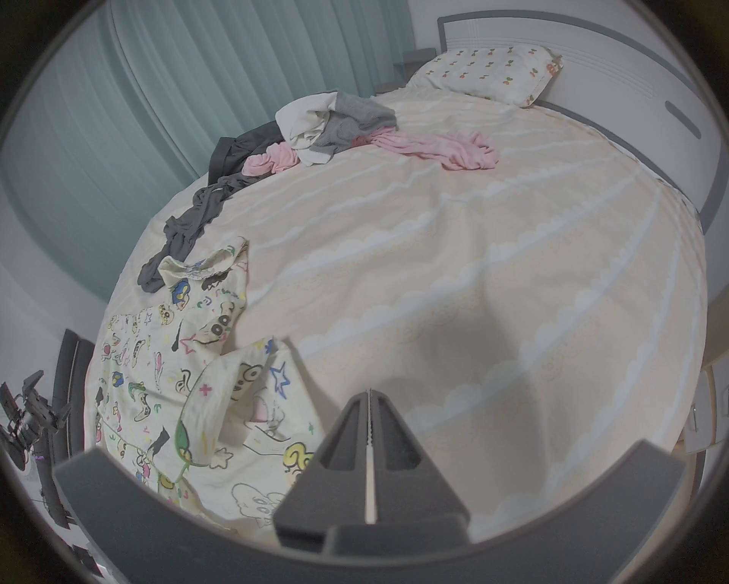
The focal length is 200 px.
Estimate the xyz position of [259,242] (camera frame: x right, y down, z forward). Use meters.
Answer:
(-0.135, -0.065, 0.234)

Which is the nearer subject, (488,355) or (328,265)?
(488,355)

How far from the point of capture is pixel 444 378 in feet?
0.37

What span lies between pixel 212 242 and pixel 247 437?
1.036ft

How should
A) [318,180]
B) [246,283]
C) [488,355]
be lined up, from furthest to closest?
1. [318,180]
2. [246,283]
3. [488,355]

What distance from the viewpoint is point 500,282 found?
0.13 m

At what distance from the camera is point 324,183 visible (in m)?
0.28

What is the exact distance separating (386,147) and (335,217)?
0.678ft

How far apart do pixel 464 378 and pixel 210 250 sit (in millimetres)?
373

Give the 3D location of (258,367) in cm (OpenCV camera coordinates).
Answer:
(-7.1, 5.1, 11.8)

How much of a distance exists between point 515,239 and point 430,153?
182 millimetres

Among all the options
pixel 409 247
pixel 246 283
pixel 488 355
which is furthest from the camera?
pixel 246 283

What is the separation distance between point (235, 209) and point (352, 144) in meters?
0.26

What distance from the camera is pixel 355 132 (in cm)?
30.7

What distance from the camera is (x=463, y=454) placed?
86mm

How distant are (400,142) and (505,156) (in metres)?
0.18

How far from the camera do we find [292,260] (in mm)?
193

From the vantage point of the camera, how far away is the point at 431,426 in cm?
9.9

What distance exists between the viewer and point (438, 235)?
0.17 m

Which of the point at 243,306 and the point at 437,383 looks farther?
the point at 243,306

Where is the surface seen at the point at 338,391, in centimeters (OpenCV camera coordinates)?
(-1.7, 6.5, 12.3)

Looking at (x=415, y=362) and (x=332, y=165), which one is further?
(x=332, y=165)

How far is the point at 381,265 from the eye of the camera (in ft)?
0.54
